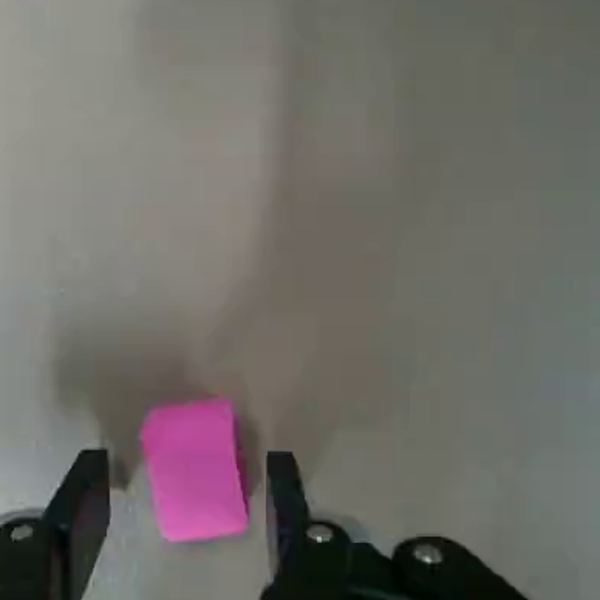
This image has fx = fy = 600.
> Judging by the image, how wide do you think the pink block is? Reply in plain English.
Maybe 22 mm.
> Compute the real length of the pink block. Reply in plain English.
I'd put the pink block at 35 mm.
